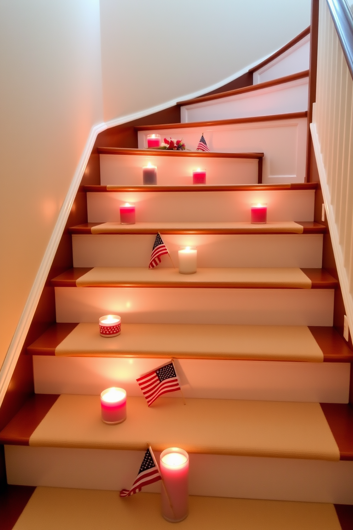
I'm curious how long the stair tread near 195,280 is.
3 feet

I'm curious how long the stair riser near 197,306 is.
3 feet

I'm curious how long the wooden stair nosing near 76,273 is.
3 feet

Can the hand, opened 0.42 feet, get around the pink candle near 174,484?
yep

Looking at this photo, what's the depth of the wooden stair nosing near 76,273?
7 feet

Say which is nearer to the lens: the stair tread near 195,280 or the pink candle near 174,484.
the pink candle

